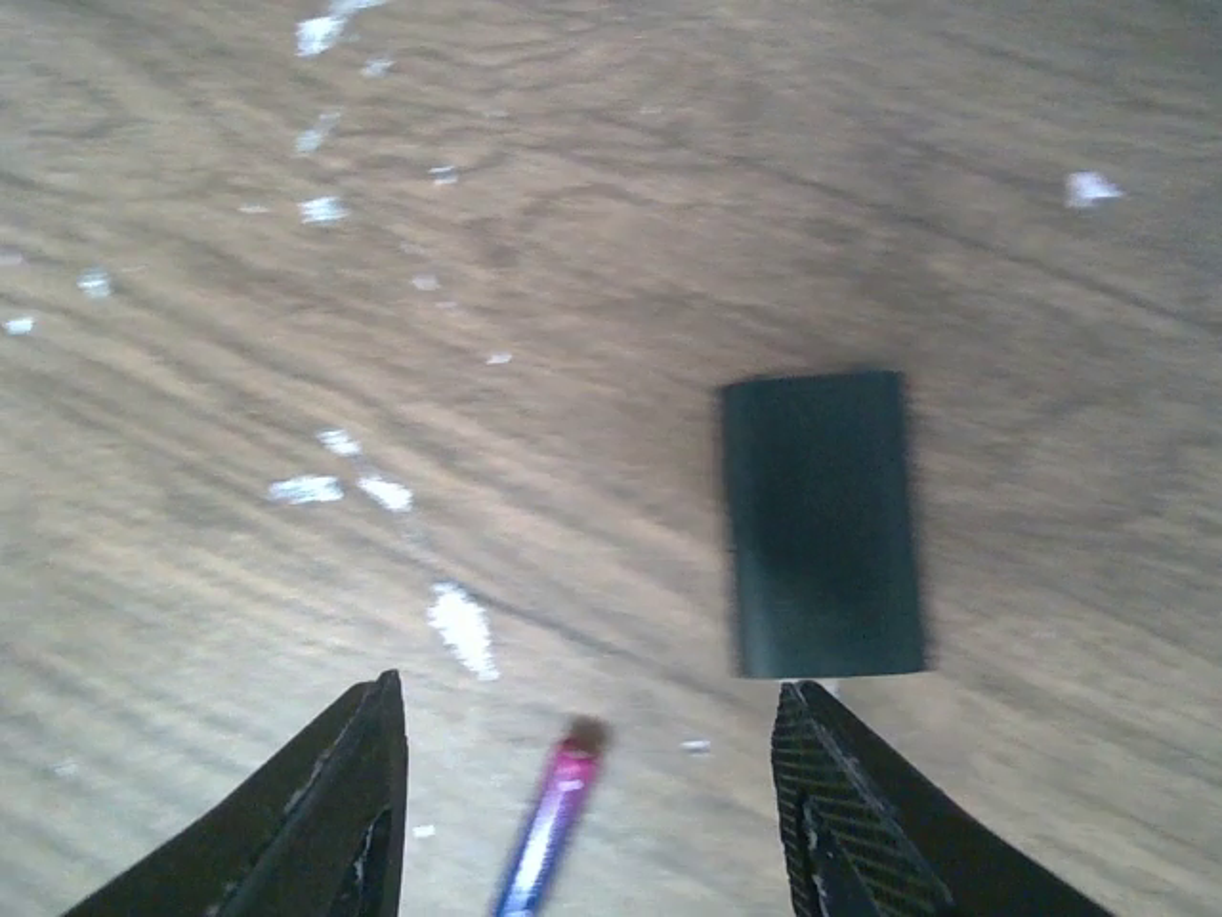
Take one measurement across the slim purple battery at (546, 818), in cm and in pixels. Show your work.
True size: about 1.1 cm
Opposite edges: (530, 811), (575, 830)
Apparent size = sqrt((575 - 530)^2 + (830 - 811)^2) = 49 px
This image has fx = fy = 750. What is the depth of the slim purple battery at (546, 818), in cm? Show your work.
Depth = focal length * true size / apparent size = 750 * 1.1 / 49 = 16.8 cm
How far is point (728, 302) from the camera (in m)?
0.165
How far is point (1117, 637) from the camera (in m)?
0.152
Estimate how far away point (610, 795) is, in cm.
16.7
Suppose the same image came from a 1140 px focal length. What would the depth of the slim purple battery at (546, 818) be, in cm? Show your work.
Depth = focal length * true size / apparent size = 1140 * 1.1 / 49 = 25.6 cm
